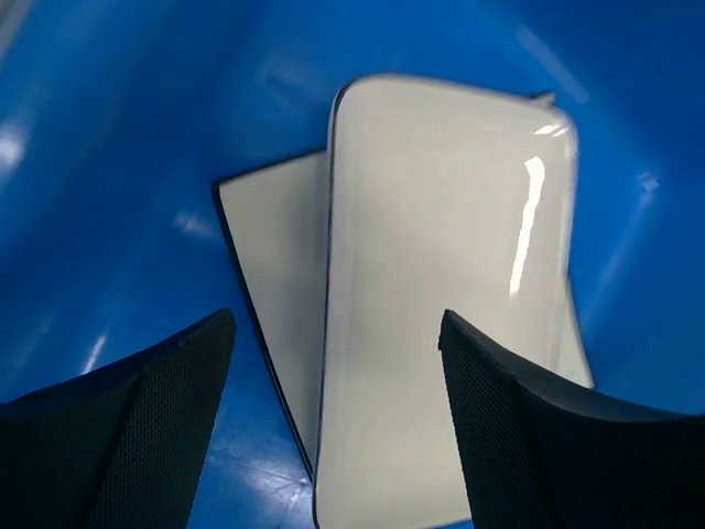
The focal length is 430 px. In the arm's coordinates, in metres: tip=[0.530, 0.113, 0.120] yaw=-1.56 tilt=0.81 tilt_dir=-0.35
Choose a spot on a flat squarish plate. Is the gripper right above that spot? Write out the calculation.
Flat squarish plate: at (275, 287)
Where the gripper would land: (283, 277)
Gap right in the picture ≈ -0.004 m
Gap up in the picture ≈ -0.005 m
Picture right, in the arm's axes = (cos(yaw), sin(yaw)) = (cos(-1.56), sin(-1.56)) = (0.011, -1.000)
Picture up, in the arm's axes = (-sin(yaw), cos(yaw)) = (1.000, 0.011)
Move = gap right · picture right + gap up · picture up = -0.004 · (0.011, -1.000) + (-0.005) · (1.000, 0.011) = (-0.005, 0.004) m
Goal = tip + move = (0.530, 0.113) + (-0.005, 0.004) = (0.525, 0.117) m
Length of the move = √((-0.005)² + 0.004²) = 0.006 m
Lined up (within 0.02 m)? 0.006 < 0.02, so yes
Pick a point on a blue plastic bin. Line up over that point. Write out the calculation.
Blue plastic bin: at (110, 165)
Where the gripper would land: (283, 277)
Gap right in the picture ≈ -0.079 m
Gap up in the picture ≈ 0.055 m
Picture right, in the arm's axes = (cos(yaw), sin(yaw)) = (cos(-1.56), sin(-1.56)) = (0.011, -1.000)
Picture up, in the arm's axes = (-sin(yaw), cos(yaw)) = (1.000, 0.011)
Move = gap right · picture right + gap up · picture up = -0.079 · (0.011, -1.000) + 0.055 · (1.000, 0.011) = (0.054, 0.080) m
Goal = tip + move = (0.530, 0.113) + (0.054, 0.080) = (0.584, 0.193) m
Length of the move = √(0.054² + 0.080²) = 0.097 m
Lined up to begin with (within 0.02 m)? 0.097 ≥ 0.02, so no
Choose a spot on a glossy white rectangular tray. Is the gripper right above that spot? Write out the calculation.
Glossy white rectangular tray: at (452, 276)
Where the gripper would land: (283, 277)
Gap right in the picture ≈ 0.086 m
Gap up in the picture ≈ 0.001 m
Picture right, in the arm's axes = (cos(yaw), sin(yaw)) = (cos(-1.56), sin(-1.56)) = (0.011, -1.000)
Picture up, in the arm's axes = (-sin(yaw), cos(yaw)) = (1.000, 0.011)
Move = gap right · picture right + gap up · picture up = 0.086 · (0.011, -1.000) + 0.001 · (1.000, 0.011) = (0.002, -0.086) m
Goal = tip + move = (0.530, 0.113) + (0.002, -0.086) = (0.532, 0.027) m
Length of the move = √(0.002² + (-0.086)²) = 0.086 m
Lined up (within 0.02 m)? 0.086 ≥ 0.02, so no
